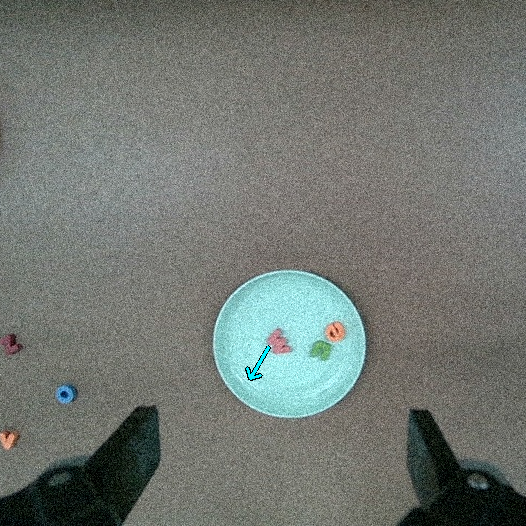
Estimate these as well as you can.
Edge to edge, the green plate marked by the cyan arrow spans 200 millimetres.
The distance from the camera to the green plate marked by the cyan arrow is 575 millimetres.
